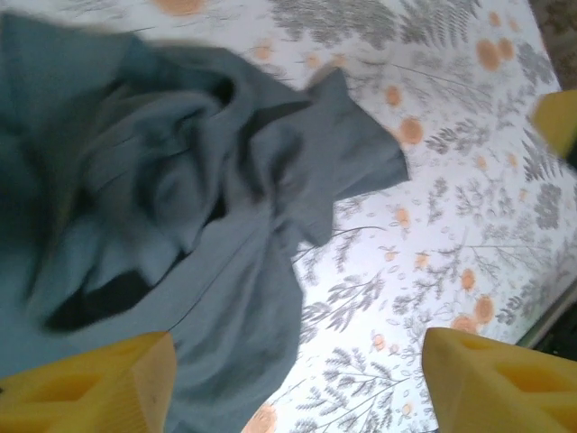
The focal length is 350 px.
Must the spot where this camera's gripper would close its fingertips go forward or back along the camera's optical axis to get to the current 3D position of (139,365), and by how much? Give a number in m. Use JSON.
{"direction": "back", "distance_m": 0.019}

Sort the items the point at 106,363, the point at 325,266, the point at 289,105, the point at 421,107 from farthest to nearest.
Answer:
the point at 421,107, the point at 325,266, the point at 289,105, the point at 106,363

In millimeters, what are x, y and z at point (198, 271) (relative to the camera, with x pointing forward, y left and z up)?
(194, 51, -30)

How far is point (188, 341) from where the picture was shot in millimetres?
199

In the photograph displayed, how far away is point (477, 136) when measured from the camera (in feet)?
1.300

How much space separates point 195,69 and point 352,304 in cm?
21.4

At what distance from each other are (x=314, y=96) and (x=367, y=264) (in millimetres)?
152

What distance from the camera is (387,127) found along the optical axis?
1.110ft

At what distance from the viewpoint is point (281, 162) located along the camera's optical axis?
22.0 centimetres

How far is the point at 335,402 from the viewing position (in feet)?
0.915

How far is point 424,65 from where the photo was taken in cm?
37.2

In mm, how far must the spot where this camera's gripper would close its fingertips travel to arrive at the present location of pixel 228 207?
117

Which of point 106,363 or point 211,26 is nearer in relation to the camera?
point 106,363

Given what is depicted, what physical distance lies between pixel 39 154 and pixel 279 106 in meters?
0.141

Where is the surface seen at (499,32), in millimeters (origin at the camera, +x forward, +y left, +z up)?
(440, -264, 234)

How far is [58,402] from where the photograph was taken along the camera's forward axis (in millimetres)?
60

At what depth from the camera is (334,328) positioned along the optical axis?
0.940 feet

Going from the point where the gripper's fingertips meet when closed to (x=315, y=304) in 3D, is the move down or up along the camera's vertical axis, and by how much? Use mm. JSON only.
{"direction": "down", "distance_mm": 36}

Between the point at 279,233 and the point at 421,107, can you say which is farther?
the point at 421,107

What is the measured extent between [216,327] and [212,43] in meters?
0.210

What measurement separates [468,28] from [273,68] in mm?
274

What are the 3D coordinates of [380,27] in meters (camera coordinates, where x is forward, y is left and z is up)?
(0.351, -0.090, 0.191)

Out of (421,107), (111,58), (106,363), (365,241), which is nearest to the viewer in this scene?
(106,363)

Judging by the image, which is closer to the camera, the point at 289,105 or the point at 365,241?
the point at 289,105

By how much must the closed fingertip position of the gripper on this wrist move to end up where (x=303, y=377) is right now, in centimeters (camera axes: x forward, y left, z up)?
(17.6, -0.7, -8.9)

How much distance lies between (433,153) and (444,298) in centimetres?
14.6

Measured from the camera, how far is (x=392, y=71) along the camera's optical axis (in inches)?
13.79
